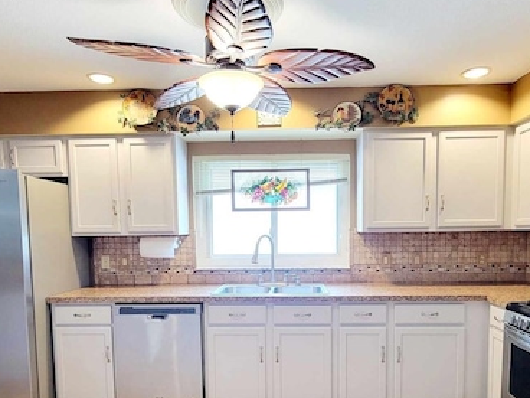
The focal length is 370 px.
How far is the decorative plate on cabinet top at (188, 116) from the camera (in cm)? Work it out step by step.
Edges: (175, 118), (205, 118)
Real size ~ 21.8 cm
Size in the image = 205 - 175 = 30 px
Distance from the camera = focal length * real size / size in the image = 370 * 21.8 / 30 = 268.9 cm
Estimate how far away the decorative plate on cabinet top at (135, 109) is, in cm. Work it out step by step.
Edges: (138, 89), (138, 127)
Real size ~ 28.4 cm
Size in the image = 127 - 89 = 38 px
Distance from the camera = focal length * real size / size in the image = 370 * 28.4 / 38 = 276.5 cm
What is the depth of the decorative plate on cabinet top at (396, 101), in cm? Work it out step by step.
Edges: (396, 83), (396, 123)
Real size ~ 28.8 cm
Size in the image = 123 - 83 = 40 px
Distance from the camera = focal length * real size / size in the image = 370 * 28.8 / 40 = 266.4 cm
